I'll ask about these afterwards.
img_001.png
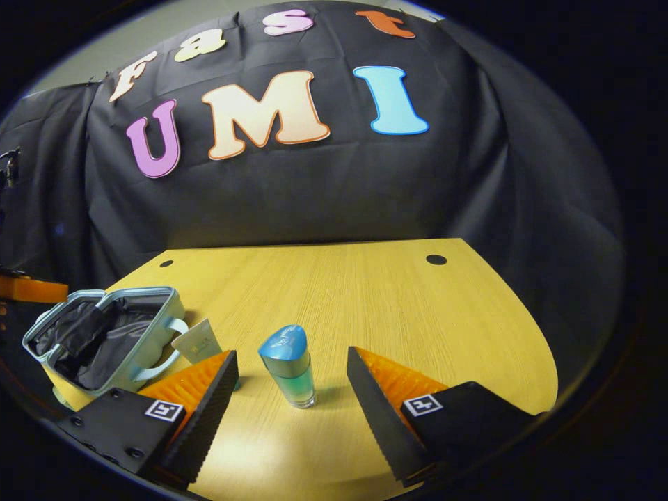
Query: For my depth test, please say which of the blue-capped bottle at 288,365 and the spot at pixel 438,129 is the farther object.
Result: the spot at pixel 438,129
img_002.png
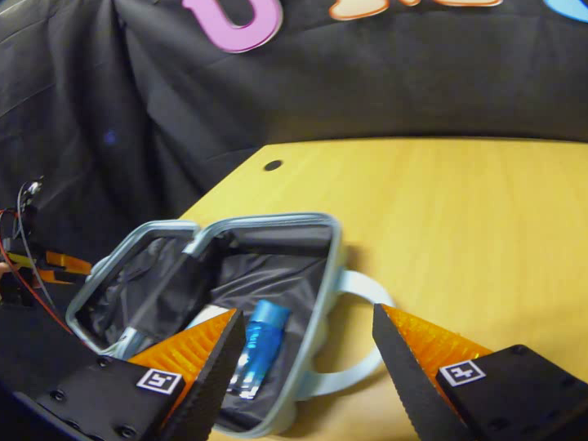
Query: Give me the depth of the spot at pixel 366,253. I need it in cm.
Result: about 36.1 cm
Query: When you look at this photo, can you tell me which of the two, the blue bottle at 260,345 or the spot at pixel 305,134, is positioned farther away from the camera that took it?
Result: the spot at pixel 305,134
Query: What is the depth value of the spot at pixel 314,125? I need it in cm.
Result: about 64.8 cm
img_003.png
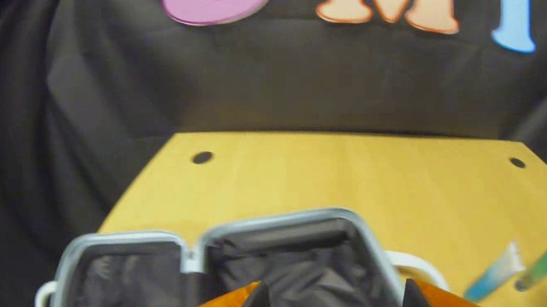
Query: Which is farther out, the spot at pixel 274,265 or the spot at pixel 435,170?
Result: the spot at pixel 435,170
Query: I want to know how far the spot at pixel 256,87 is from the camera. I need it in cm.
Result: about 63.8 cm
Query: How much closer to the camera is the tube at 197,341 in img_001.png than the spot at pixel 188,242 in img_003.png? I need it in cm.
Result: 20.6 cm
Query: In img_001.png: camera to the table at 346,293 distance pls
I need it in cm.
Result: about 45.3 cm
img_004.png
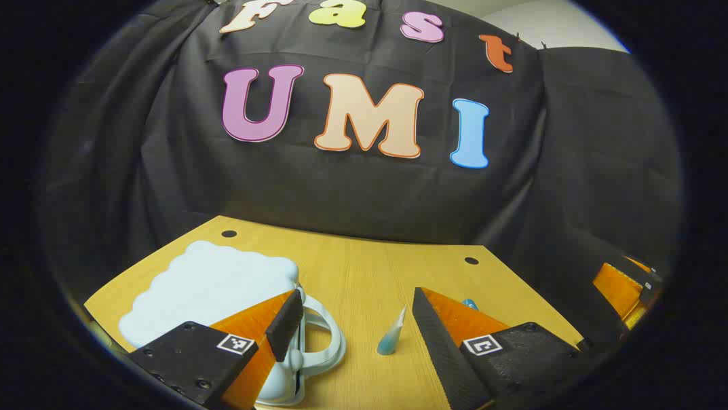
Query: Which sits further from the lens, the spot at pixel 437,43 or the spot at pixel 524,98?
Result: the spot at pixel 524,98
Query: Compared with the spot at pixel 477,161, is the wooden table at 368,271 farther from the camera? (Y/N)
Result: N
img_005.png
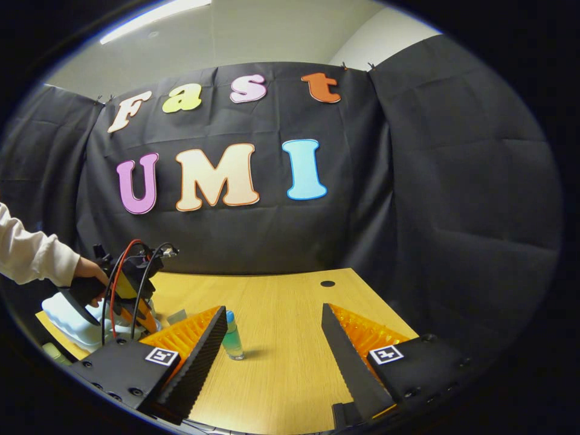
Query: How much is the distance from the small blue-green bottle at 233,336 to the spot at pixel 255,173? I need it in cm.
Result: about 70.1 cm
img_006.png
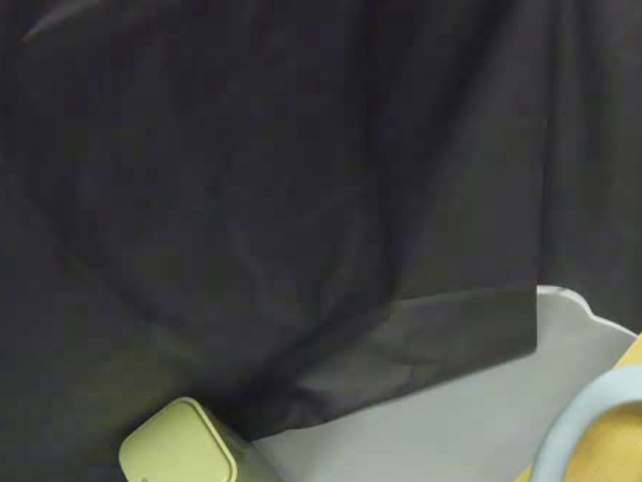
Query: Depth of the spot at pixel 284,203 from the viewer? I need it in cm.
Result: about 52.8 cm
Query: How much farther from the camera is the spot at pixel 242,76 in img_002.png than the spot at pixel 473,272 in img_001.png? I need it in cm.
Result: 13.1 cm
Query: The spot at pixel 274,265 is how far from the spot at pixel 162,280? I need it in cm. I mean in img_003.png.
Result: about 15.7 cm
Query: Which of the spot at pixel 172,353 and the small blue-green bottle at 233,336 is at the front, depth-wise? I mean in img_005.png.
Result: the spot at pixel 172,353
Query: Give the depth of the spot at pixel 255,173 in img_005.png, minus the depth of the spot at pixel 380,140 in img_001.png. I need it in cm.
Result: 23.6 cm
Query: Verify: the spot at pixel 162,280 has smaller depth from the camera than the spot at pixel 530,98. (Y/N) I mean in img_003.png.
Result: Y
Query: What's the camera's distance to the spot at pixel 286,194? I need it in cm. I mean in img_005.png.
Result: about 81.0 cm
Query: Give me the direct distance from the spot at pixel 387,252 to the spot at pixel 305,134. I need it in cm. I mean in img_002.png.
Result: about 47.4 cm
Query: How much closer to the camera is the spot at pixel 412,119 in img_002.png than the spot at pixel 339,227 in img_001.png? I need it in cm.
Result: 16.9 cm
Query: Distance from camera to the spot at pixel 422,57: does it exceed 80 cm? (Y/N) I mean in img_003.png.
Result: N
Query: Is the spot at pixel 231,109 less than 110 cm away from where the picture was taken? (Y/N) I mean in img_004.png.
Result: Y
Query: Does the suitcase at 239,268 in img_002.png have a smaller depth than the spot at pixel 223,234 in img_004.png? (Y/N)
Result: Y
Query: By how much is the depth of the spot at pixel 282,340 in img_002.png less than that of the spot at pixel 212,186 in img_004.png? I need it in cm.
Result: 41.4 cm
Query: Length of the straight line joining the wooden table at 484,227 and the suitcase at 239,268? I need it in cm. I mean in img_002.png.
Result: about 37.8 cm
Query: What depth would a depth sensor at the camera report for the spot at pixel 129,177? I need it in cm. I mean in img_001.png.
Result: about 57.0 cm
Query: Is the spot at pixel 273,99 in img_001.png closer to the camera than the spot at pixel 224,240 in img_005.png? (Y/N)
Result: Y
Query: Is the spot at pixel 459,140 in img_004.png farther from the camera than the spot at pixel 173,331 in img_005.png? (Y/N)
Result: Y
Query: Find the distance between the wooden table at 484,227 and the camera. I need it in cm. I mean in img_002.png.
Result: about 30.5 cm
